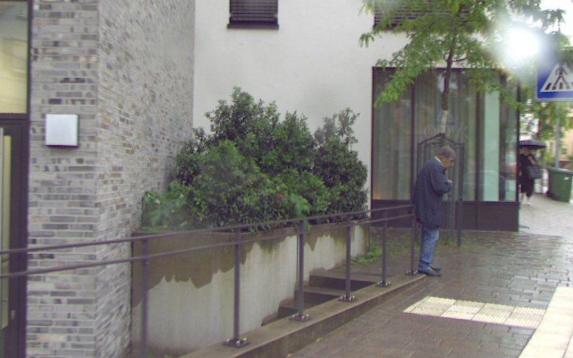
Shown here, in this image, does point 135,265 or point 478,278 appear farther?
point 478,278

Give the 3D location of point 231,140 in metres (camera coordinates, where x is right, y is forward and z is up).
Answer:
(-0.76, 9.15, 0.50)

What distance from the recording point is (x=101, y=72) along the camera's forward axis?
605 cm

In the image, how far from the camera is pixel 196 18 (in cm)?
1399

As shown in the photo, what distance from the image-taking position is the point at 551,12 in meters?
10.4

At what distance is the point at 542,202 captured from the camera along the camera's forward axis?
843 inches

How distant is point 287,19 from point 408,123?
334cm

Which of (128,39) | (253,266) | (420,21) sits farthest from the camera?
(420,21)

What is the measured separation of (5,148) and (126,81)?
5.28 feet

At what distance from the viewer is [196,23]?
1398 cm

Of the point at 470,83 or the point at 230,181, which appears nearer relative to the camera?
the point at 230,181

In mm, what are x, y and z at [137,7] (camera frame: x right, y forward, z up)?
(-1689, 7608, 1858)

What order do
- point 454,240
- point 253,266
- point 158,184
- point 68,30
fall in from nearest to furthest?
point 68,30 < point 253,266 < point 158,184 < point 454,240

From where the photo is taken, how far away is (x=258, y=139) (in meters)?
10.6

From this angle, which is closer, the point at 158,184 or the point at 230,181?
the point at 230,181

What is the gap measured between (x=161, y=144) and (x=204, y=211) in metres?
2.08

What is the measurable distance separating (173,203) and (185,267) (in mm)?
1158

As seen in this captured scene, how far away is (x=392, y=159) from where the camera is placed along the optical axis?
14640mm

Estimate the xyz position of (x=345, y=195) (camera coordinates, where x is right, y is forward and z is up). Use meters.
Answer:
(0.80, 9.61, -0.21)

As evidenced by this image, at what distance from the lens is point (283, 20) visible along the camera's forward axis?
553 inches

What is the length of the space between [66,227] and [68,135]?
0.79m

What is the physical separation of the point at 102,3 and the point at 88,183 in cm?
156

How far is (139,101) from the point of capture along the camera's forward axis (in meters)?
7.77
